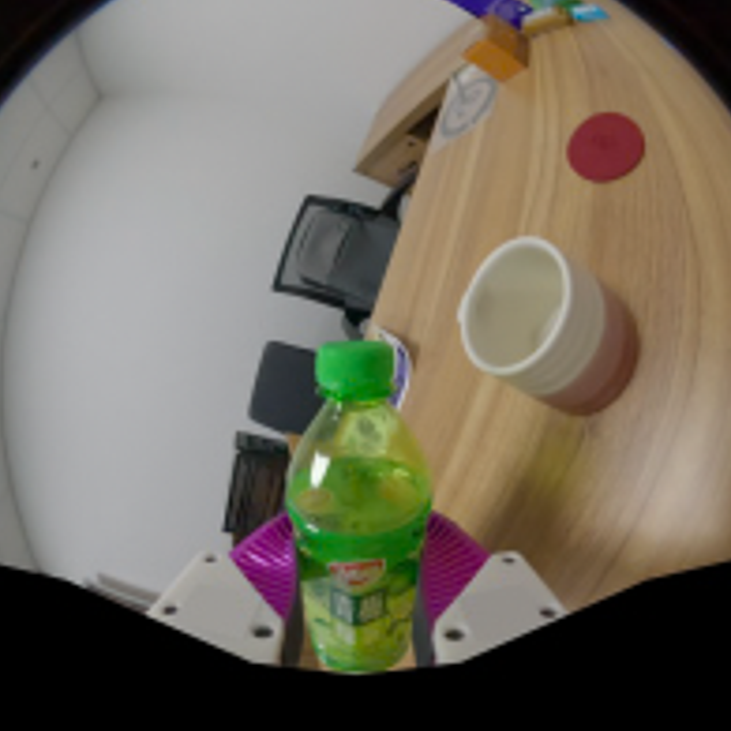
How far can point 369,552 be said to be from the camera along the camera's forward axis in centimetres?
9.5

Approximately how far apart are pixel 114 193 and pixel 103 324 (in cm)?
65.6

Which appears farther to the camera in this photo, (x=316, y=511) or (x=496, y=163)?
(x=496, y=163)

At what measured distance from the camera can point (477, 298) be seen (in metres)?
0.194

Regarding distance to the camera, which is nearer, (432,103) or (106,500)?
(432,103)

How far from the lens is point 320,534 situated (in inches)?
3.76

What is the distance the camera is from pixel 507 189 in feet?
0.963

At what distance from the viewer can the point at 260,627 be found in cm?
5.9

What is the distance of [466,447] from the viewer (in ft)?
0.892

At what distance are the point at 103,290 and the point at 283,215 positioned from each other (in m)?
0.942

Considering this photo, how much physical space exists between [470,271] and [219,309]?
1292 mm

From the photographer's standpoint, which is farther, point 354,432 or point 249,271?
point 249,271

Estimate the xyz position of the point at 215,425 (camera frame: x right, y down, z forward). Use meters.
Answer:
(-0.725, 0.286, 1.452)

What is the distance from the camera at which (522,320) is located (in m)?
0.208

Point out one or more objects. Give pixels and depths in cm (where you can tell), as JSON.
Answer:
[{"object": "red round coaster", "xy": [605, 144]}, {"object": "green plastic bottle", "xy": [358, 504], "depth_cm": 9.6}, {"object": "light wooden table", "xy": [500, 204], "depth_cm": 30.4}, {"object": "white mug", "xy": [530, 320], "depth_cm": 20.9}, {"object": "black office chair", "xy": [320, 256], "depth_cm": 108.4}]

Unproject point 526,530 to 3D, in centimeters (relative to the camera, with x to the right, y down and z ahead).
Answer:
(11.4, 11.5, 18.8)

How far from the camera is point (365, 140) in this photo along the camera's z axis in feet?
3.732
